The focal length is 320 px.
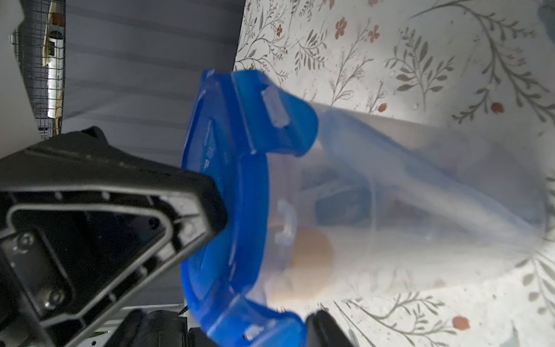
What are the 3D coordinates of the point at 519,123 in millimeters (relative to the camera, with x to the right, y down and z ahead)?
(113, -23, 168)

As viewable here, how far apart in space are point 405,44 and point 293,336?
19.6cm

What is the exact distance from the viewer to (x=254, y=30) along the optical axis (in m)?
0.469

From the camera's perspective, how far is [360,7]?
265 mm

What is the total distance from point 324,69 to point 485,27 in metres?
0.144

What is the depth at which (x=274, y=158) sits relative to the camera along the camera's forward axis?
0.089 meters

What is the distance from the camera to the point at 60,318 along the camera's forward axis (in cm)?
9.7

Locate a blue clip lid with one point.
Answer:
(222,183)

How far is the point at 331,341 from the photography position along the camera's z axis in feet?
0.259

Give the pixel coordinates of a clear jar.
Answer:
(404, 207)

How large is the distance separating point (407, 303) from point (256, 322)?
0.158 meters

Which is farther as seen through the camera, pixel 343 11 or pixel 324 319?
pixel 343 11

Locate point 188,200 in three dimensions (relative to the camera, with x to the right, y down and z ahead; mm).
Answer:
(-24, 6, 81)

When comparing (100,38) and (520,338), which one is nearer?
(520,338)

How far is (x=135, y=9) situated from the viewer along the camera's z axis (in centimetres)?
49.9

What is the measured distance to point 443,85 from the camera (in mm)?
201

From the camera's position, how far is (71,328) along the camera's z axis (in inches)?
4.01

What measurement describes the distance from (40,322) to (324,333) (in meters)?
0.090
